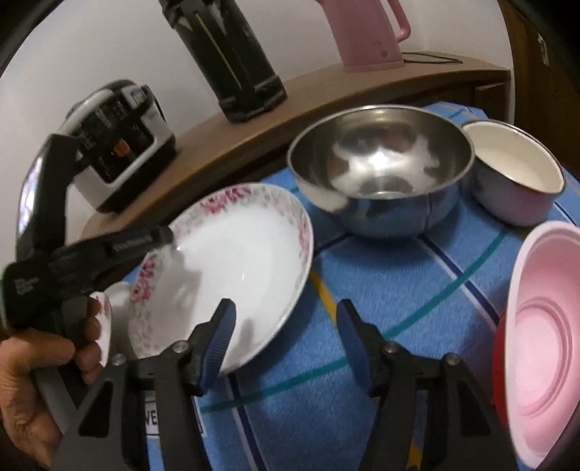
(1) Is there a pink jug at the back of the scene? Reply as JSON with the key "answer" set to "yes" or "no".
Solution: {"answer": "yes"}
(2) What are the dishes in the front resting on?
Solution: They are on a blue cloth with a pattern of stripes.
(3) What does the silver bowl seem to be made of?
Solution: Shiny metal
(4) between the cloth at column 399, row 290 and the steel bowl at column 381, row 170 which is further from camera
Format: JSON
Solution: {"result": "steel bowl"}
(5) quick q: the floral plate at column 236, row 261 under 30 cm from the cam? Format: JSON
Solution: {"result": true}
(6) How far away does pixel column 258, row 118 sit from the point where this was shot (centimeters)? Format: JSON
Solution: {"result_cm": 29.1}
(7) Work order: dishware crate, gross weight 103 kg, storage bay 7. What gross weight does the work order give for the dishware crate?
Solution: 103 kg
